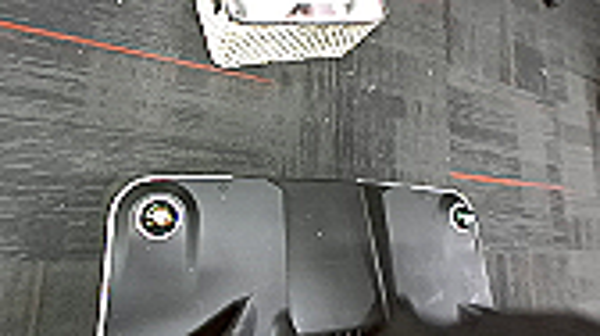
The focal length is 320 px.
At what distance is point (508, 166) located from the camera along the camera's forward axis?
117.1 centimetres

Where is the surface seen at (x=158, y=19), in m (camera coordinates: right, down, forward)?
(-0.303, -0.349, 0.705)

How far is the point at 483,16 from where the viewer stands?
4.046ft

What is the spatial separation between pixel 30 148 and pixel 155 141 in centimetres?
21.0

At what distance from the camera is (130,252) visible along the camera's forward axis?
1.254 feet

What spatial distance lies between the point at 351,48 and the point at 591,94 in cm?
138.7

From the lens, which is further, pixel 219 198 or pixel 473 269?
pixel 473 269

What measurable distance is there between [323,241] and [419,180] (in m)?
0.56

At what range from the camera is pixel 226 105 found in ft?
2.45

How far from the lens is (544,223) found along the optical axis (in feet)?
4.02

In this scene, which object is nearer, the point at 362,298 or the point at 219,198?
the point at 219,198

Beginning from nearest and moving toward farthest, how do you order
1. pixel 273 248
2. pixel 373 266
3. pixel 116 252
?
pixel 116 252
pixel 273 248
pixel 373 266

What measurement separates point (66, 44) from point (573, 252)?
179.3 centimetres

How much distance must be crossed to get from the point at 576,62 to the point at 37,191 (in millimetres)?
2105

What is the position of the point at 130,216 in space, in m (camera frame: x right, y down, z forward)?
(-0.203, 0.048, 0.392)

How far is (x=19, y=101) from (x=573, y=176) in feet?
6.11

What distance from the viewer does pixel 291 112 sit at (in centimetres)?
81.9

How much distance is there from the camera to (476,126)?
112.2cm

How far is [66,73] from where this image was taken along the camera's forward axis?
24.18 inches

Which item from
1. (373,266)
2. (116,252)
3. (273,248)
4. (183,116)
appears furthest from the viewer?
(183,116)

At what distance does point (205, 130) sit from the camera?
0.72 meters

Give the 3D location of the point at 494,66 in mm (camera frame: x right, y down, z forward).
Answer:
(760, -424, 1217)
